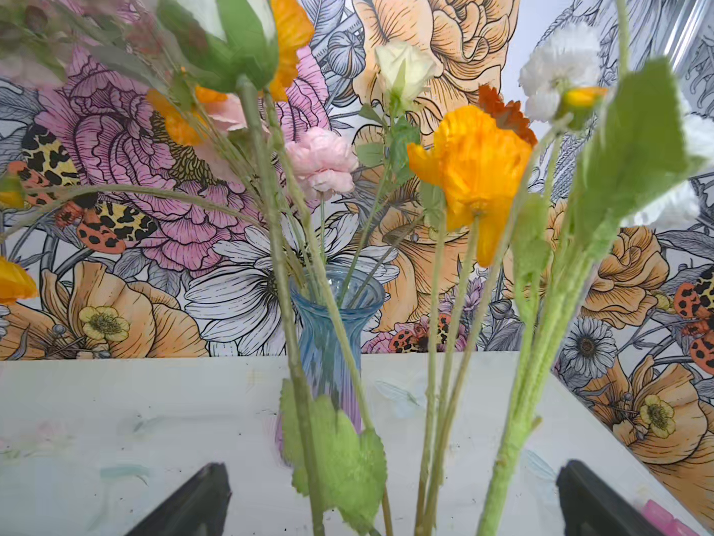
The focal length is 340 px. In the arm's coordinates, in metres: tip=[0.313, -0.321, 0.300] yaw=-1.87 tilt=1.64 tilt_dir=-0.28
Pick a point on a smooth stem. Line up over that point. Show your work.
Smooth stem: at (247, 91)
Spot straight below the gripper: below the image
Gap right in the image: about -0.071 m
Gap up in the image: about 0.069 m
Image right, in the arm's axes = (cos(yaw), sin(yaw)) = (cos(-1.87), sin(-1.87)) = (-0.295, -0.956)
Image up, in the arm's axes = (-sin(yaw), cos(yaw)) = (0.956, -0.295)
Move = gap right * image right + gap up * image up = -0.071 * (-0.295, -0.956) + 0.069 * (0.956, -0.295) = (0.087, 0.048) m
New position = tip + move = (0.313, -0.321) + (0.087, 0.048) = (0.400, -0.273) m
Length of the move = sqrt(0.087^2 + 0.048^2) = 0.099 m
Lined up before the move (within 0.02 m)? 0.099 >= 0.02, so no
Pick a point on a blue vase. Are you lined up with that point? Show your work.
Blue vase: at (321, 354)
Spot straight below the gripper: below the image
Gap right in the image: about -0.049 m
Gap up in the image: about 0.241 m
Image right, in the arm's axes = (cos(yaw), sin(yaw)) = (cos(-1.87), sin(-1.87)) = (-0.295, -0.956)
Image up, in the arm's axes = (-sin(yaw), cos(yaw)) = (0.956, -0.295)
Move = gap right * image right + gap up * image up = -0.049 * (-0.295, -0.956) + 0.241 * (0.956, -0.295) = (0.245, -0.024) m
New position = tip + move = (0.313, -0.321) + (0.245, -0.024) = (0.558, -0.345) m
Length of the move = sqrt(0.245^2 + (-0.024)^2) = 0.246 m
Lined up (within 0.02 m)? 0.246 >= 0.02, so no
